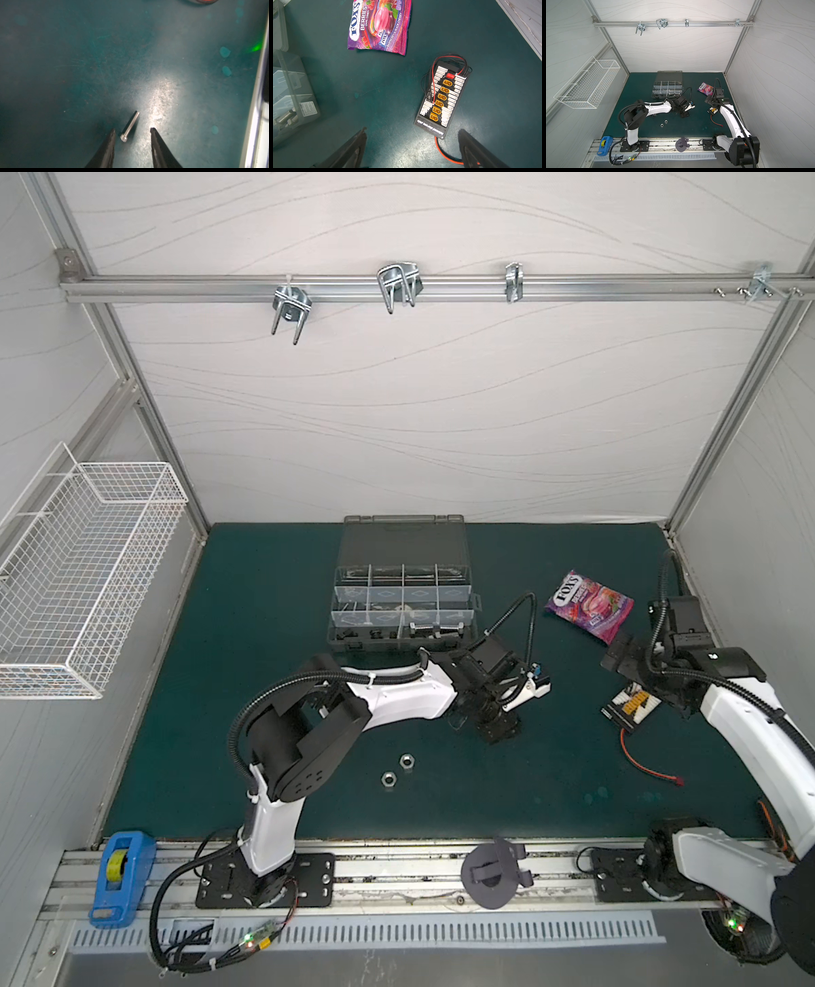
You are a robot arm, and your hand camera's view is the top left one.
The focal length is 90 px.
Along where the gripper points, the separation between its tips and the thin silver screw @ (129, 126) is 19 mm.
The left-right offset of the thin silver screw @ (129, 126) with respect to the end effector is 3 mm left.
